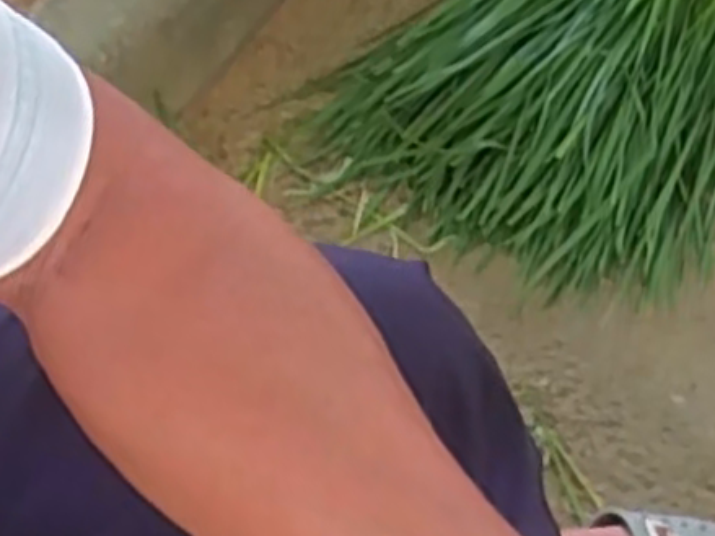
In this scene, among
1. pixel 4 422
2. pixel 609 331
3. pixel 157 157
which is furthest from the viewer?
pixel 609 331

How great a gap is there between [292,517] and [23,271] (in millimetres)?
107

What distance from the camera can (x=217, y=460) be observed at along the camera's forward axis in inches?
12.07

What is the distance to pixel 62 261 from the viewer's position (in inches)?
12.58

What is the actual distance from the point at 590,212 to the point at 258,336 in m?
0.683

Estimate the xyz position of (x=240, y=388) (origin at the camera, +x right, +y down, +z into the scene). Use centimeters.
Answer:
(-3.2, 3.3, 30.4)

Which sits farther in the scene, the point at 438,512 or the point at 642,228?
the point at 642,228

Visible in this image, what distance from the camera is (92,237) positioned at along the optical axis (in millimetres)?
319

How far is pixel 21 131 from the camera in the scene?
30.1cm

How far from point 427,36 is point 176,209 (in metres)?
0.718

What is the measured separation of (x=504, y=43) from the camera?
993 mm

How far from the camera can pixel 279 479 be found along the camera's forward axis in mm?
299

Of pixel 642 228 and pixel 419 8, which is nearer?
pixel 642 228

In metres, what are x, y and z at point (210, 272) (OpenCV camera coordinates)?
(-0.042, 0.001, 0.313)

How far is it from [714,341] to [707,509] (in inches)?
5.85

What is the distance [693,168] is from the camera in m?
0.962

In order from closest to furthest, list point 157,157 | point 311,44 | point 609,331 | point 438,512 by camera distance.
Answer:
point 438,512 < point 157,157 < point 609,331 < point 311,44

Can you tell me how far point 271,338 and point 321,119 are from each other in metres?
0.746

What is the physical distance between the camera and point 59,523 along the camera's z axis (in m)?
0.392

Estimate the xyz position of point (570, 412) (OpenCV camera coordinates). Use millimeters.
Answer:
(174, 117, 881)

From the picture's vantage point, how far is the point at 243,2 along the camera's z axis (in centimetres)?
105.1

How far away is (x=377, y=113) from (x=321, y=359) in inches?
28.13

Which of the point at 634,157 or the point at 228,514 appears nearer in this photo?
the point at 228,514
